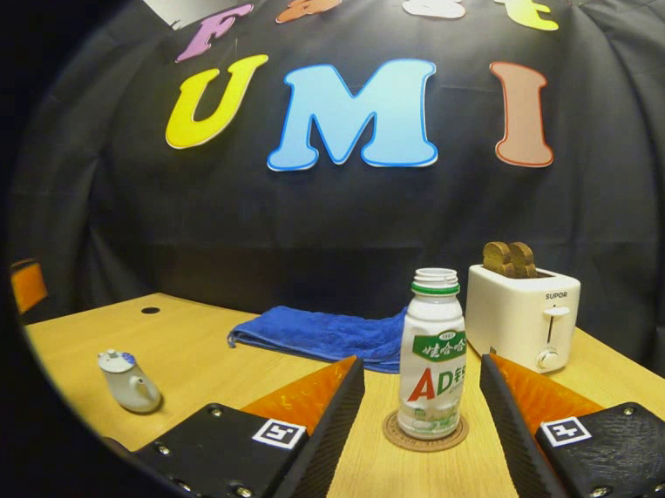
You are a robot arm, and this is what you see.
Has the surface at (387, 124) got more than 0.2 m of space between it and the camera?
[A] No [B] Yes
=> B
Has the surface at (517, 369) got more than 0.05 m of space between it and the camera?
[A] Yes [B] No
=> A
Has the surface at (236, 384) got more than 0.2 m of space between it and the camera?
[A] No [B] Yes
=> B
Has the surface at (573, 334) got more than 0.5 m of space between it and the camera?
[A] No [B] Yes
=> A
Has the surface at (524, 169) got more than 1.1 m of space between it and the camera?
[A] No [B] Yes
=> A
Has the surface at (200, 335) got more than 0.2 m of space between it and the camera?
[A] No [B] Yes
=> B
